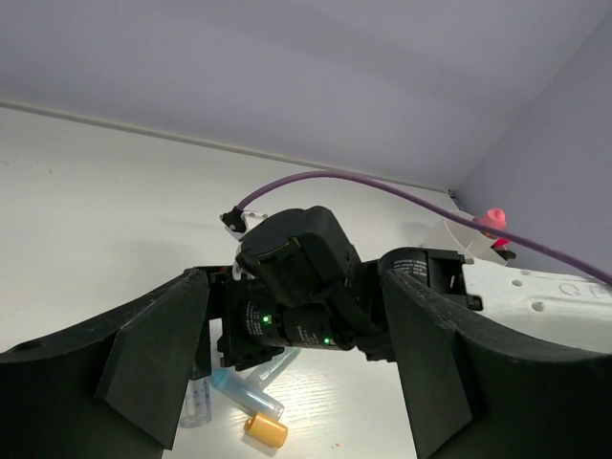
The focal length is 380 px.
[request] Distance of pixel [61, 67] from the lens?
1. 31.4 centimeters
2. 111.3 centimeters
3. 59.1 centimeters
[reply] 3. 59.1 centimeters
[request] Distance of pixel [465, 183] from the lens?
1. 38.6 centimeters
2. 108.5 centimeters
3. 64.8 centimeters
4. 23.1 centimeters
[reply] 2. 108.5 centimeters
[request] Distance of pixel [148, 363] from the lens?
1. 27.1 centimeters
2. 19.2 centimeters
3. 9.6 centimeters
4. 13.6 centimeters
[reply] 3. 9.6 centimeters
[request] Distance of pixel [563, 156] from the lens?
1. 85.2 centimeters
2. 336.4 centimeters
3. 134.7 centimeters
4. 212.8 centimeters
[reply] 1. 85.2 centimeters
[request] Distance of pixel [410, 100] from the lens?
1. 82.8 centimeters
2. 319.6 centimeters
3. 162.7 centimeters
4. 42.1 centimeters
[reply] 1. 82.8 centimeters
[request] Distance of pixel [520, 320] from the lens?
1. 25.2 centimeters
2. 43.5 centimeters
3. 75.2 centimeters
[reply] 1. 25.2 centimeters
